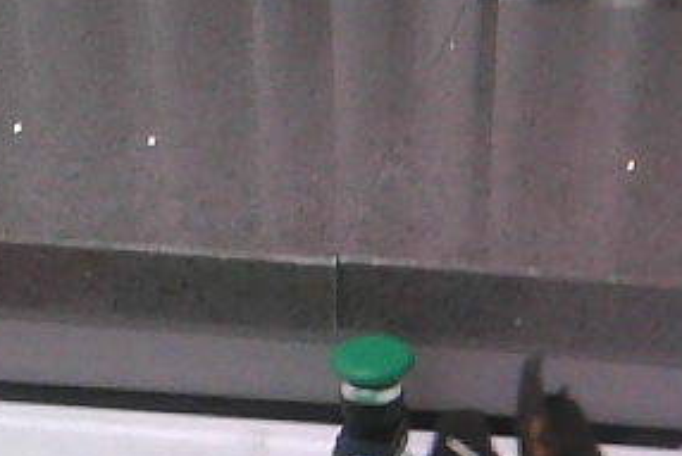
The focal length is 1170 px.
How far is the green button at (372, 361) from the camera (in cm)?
52.5
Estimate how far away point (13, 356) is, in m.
0.62
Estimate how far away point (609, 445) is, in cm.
62.4
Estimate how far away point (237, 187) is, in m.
0.66
